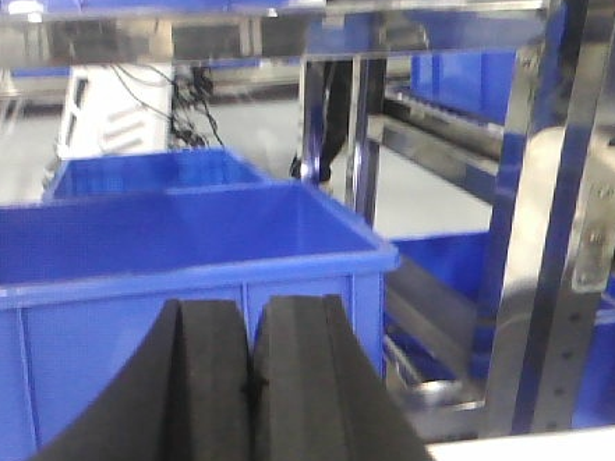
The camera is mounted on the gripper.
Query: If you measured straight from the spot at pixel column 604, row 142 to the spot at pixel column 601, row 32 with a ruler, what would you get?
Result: 11.1 centimeters
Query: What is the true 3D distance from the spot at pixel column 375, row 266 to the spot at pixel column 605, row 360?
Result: 78.9 centimeters
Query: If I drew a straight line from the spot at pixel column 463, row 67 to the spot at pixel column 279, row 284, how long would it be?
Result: 67.4 centimeters
